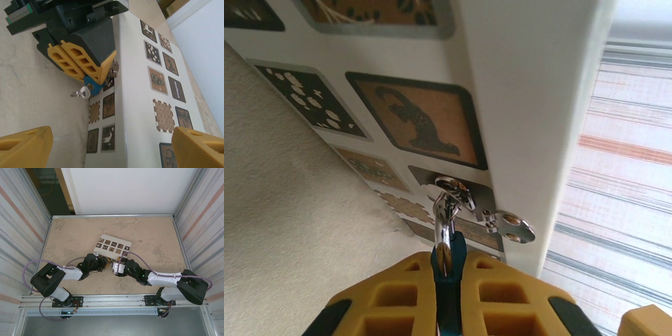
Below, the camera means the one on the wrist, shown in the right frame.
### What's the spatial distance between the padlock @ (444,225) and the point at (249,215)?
6.4 cm

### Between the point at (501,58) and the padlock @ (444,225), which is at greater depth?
The padlock @ (444,225)

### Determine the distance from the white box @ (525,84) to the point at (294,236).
10.5 cm

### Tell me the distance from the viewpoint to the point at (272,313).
10.7 cm

